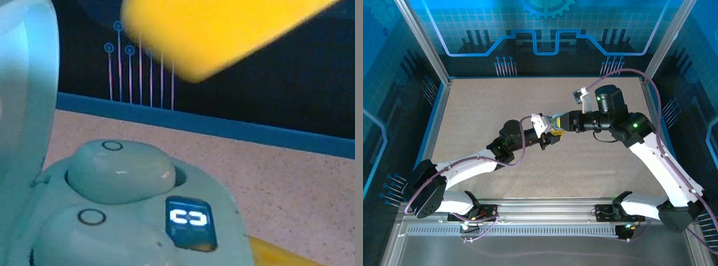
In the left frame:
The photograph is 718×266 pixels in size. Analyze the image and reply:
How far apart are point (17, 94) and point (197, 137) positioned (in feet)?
1.873

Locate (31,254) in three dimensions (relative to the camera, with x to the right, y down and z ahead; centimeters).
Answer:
(-2.1, 1.8, 6.4)

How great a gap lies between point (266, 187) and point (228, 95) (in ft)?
0.608

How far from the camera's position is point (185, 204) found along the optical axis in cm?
8.0

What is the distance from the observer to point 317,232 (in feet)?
1.622

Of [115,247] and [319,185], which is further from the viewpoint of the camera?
[319,185]

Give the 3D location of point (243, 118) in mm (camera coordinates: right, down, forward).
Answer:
(100, -24, 704)

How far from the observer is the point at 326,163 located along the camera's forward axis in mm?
604

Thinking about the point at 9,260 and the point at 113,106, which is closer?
the point at 9,260

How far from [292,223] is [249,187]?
71 mm

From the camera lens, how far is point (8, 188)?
8.1cm

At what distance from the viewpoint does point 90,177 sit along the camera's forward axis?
8.0 cm

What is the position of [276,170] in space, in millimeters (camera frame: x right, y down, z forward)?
(123, 46, 587)

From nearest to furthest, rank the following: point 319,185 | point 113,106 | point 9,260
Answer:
point 9,260 → point 319,185 → point 113,106

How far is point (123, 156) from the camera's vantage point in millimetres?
83

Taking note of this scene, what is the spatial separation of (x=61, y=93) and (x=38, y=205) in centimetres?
73.7

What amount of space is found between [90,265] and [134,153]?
3.0cm

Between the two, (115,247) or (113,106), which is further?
(113,106)

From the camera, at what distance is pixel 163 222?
2.93 inches

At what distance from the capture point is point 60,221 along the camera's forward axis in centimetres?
6.4

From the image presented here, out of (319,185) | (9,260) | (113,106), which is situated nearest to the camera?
(9,260)

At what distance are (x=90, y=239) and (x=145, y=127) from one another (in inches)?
24.12

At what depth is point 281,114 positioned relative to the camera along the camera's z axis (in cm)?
68.3
